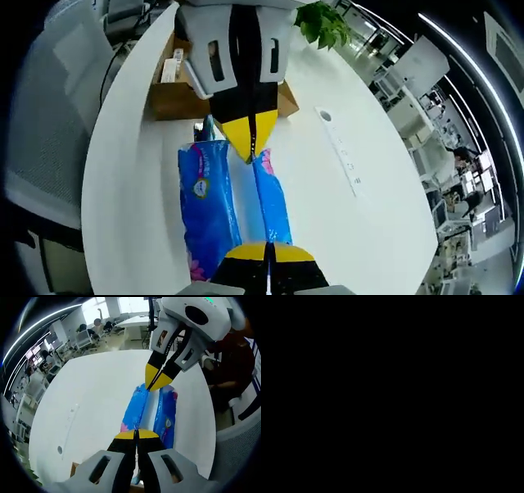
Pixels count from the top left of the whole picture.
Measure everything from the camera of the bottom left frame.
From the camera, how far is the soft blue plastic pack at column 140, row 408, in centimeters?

The soft blue plastic pack at column 140, row 408 sits about 14.6cm away.

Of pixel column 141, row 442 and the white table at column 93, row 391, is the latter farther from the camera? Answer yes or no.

Yes

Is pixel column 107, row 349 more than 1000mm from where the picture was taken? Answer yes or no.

Yes

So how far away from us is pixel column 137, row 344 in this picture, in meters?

Approximately 2.223m.

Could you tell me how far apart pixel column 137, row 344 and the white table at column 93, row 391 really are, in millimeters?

Looks like 2310mm.

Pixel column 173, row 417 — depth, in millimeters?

Depth: 138mm.

